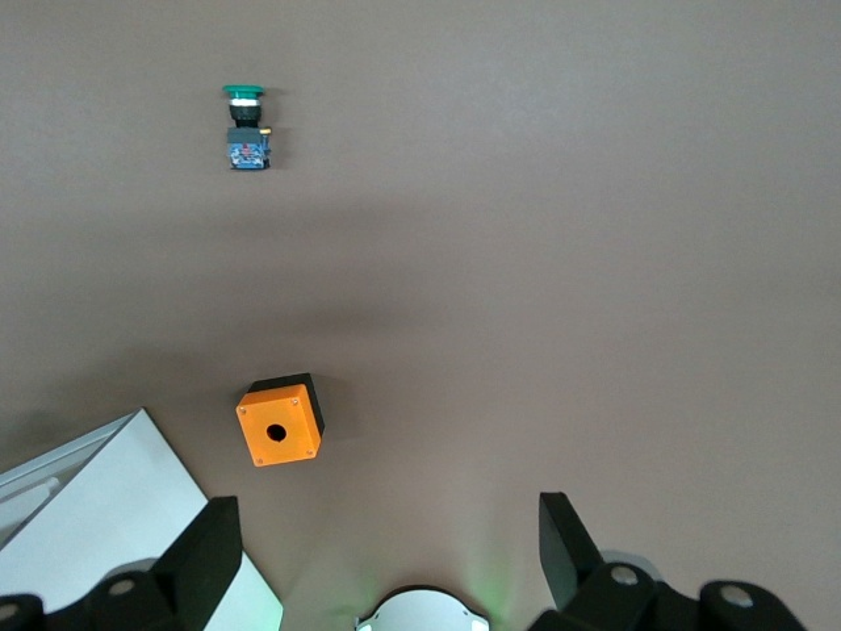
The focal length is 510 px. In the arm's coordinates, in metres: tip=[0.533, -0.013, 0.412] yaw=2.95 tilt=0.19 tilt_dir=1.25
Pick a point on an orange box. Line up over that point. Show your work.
Orange box: at (279, 410)
Where the gripper would land: (418, 257)
Error right in the image ≈ -0.152 m
Error up in the image ≈ -0.155 m
Image right, in the arm's axes = (cos(yaw), sin(yaw)) = (cos(2.95), sin(2.95)) = (-0.982, 0.190)
Image up, in the arm's axes = (-sin(yaw), cos(yaw)) = (-0.190, -0.982)
Move = error right × image right + error up × image up = -0.152 × (-0.982, 0.190) + (-0.155) × (-0.190, -0.982) = (0.179, 0.123) m
New position = tip + move = (0.533, -0.013) + (0.179, 0.123) = (0.712, 0.110) m
Length of the move = √(0.179² + 0.123²) = 0.217 m
Lined up before moving (within 0.02 m)? 0.217 ≥ 0.02, so no
